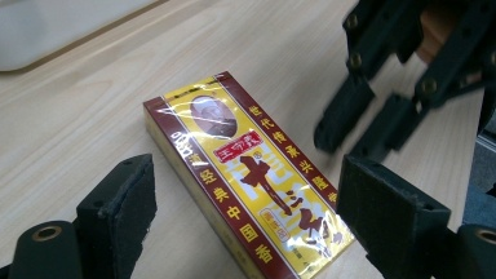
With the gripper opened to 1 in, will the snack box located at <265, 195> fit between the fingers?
no

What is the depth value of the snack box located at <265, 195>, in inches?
5.3 in

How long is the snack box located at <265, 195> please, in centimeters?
11.9 cm

